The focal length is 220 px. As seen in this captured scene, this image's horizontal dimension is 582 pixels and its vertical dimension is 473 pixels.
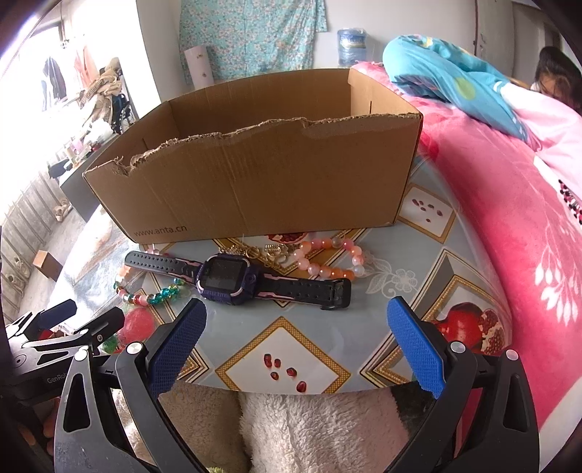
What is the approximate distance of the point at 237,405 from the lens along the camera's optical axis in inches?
4.93

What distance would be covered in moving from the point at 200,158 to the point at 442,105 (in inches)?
20.17

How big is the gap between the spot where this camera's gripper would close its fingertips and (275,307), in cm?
4.7

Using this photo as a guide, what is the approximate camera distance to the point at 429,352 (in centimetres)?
6.3

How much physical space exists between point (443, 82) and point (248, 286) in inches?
20.53

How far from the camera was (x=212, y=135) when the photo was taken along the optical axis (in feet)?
0.426

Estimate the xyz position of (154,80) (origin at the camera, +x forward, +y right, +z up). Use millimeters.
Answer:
(1153, -1123, 1255)

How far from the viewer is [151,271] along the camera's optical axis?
0.189m

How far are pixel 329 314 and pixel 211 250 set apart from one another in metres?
0.129

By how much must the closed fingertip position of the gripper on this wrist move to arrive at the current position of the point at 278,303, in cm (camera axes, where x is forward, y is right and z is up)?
(4.2, -1.6, -1.4)

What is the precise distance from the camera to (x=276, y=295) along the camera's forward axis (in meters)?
0.169

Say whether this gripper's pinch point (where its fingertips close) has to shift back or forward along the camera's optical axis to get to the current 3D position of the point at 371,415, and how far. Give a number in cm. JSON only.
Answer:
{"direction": "back", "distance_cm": 1.9}

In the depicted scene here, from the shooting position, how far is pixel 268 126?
12.8 centimetres

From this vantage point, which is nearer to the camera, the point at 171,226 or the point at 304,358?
the point at 304,358

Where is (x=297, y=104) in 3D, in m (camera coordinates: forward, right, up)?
(0.316, 0.001, 0.218)

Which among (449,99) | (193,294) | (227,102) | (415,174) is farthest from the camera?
(449,99)

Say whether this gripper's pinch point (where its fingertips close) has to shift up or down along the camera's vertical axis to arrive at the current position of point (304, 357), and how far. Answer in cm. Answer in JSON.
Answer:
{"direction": "down", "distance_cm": 4.7}

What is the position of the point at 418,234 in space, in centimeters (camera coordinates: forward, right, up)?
(19.6, 11.9, 0.4)

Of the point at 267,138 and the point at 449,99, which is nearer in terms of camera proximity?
the point at 267,138

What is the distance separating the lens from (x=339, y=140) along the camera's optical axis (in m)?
0.137

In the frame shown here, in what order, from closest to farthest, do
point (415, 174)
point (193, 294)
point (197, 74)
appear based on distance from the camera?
point (193, 294) < point (415, 174) < point (197, 74)

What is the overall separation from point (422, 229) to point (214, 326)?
0.211 metres

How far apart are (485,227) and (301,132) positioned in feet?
0.801

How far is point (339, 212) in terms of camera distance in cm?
19.3

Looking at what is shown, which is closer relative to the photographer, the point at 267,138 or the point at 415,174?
the point at 267,138

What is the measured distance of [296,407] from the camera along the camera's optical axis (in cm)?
11.9

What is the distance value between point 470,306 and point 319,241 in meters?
0.150
